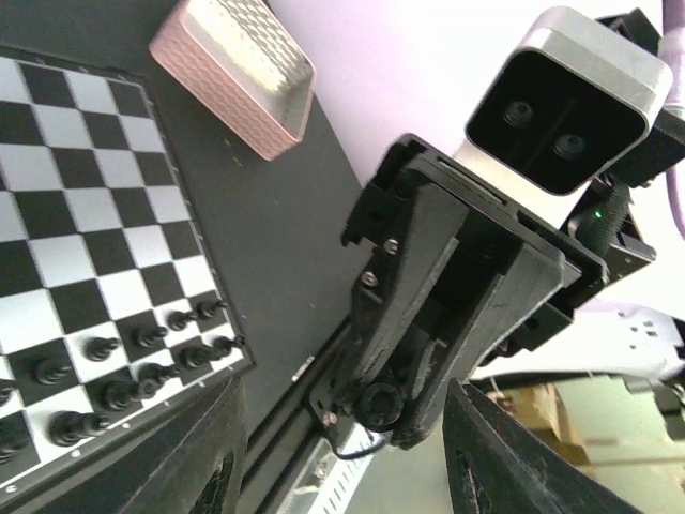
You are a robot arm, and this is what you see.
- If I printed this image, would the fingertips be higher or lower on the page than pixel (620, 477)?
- In the image, the fingertips appear higher than pixel (620, 477).
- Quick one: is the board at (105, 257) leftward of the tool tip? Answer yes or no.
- yes
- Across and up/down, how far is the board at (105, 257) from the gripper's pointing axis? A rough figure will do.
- It's 7 inches left and 2 inches down in the gripper's frame.
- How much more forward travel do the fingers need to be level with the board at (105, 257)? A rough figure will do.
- 7 inches or so.
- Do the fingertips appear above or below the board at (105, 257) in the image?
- In the image, the fingertips are below the board at (105, 257).
